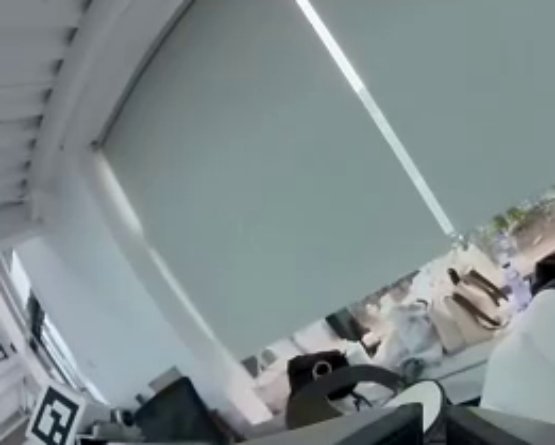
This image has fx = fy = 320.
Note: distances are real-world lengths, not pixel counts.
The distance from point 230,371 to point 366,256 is 1.3 metres.
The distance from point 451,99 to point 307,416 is 1.4 metres.
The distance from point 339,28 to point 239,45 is 0.5 metres.
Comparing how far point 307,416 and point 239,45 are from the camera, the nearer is point 307,416.
